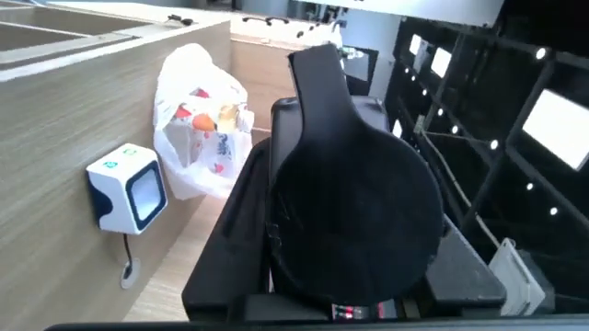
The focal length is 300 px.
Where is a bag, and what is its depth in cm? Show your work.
Pixel: (203, 118)
Opposite edges: (154, 121), (252, 121)
Size in the image = 252 − 154 = 98 px
Physical size ≈ 17.5 cm
Distance = focal length × physical size / size in the image = 300 × 17.5 / 98 = 53.6 cm
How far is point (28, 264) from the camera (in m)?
0.35
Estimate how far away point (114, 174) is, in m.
0.41
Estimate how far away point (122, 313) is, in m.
0.57
